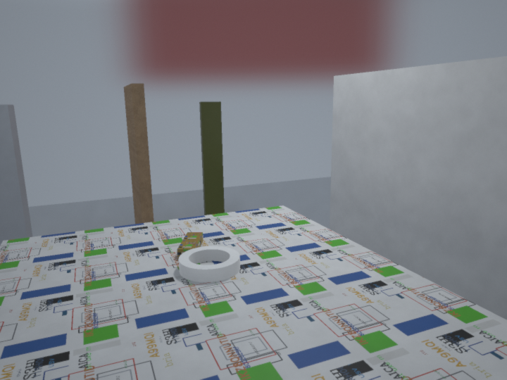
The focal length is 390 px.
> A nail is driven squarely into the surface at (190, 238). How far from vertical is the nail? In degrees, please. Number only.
0
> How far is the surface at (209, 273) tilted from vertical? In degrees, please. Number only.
1
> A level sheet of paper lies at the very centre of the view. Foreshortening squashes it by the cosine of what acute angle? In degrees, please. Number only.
77
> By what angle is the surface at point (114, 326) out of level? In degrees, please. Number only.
0
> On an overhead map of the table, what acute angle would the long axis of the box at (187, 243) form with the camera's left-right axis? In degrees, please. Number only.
88
